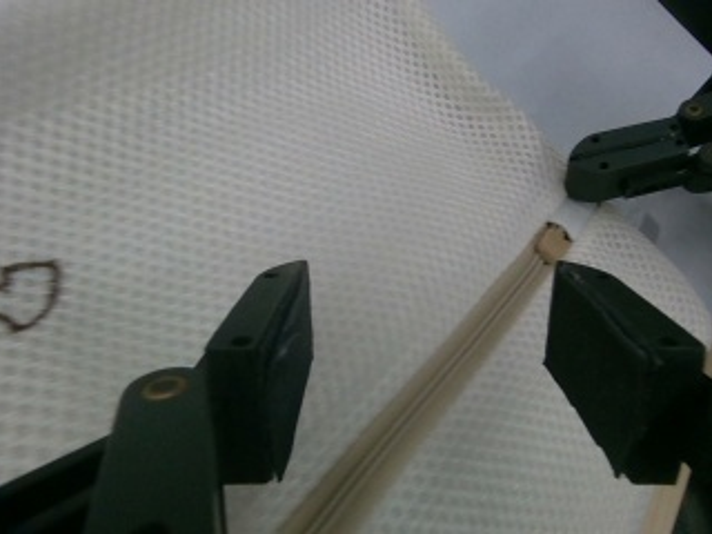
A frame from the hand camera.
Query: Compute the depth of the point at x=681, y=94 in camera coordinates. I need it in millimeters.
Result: Roughly 279 millimeters
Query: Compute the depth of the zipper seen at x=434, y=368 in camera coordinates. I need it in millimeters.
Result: Roughly 151 millimeters
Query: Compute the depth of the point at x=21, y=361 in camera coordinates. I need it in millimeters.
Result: Roughly 118 millimeters
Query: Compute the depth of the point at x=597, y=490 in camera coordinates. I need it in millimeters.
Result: Roughly 155 millimeters
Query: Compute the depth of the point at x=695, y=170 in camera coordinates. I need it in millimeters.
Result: Roughly 163 millimeters
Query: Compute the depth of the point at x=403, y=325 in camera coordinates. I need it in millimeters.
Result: Roughly 154 millimeters
